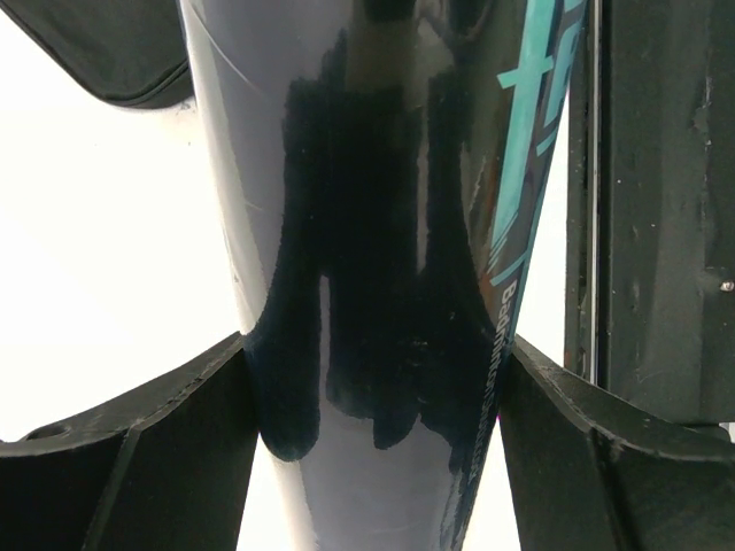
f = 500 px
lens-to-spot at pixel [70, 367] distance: 284 mm
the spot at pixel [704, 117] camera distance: 297 mm
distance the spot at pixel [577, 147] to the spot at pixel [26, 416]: 354 mm
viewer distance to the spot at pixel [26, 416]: 284 mm
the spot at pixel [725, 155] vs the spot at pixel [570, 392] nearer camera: the spot at pixel [570, 392]
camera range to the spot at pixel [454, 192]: 80 mm
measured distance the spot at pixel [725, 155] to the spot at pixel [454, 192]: 310 mm
